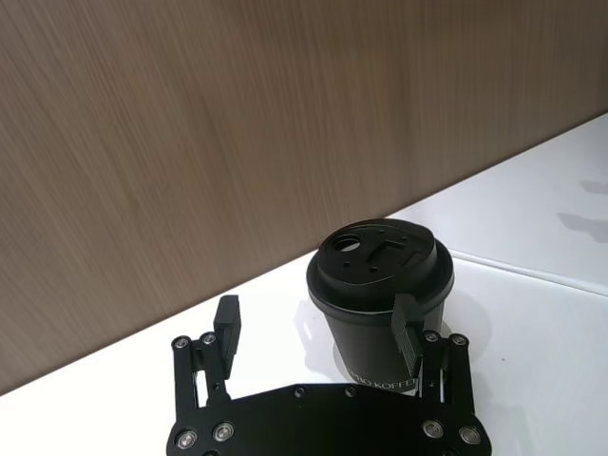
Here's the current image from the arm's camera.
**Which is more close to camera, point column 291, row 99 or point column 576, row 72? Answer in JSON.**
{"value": "point column 291, row 99"}

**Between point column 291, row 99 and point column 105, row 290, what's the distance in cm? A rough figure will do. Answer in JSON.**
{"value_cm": 24}

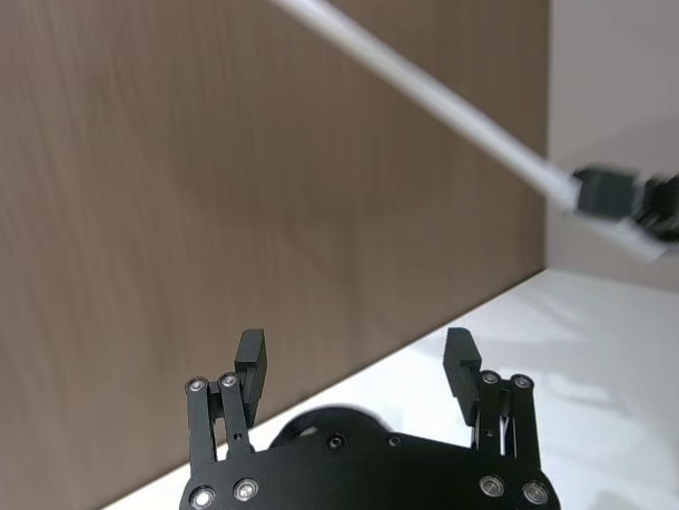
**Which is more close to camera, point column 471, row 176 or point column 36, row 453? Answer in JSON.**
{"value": "point column 36, row 453"}

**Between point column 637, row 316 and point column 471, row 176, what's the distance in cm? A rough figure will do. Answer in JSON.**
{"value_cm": 30}

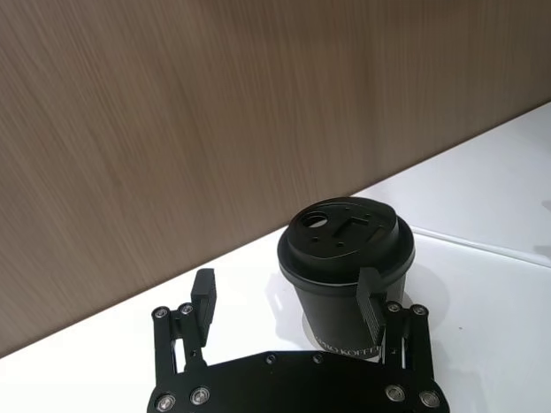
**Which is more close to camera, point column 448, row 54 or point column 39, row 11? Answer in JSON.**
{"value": "point column 39, row 11"}

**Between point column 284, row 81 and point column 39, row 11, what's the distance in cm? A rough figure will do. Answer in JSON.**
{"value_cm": 21}

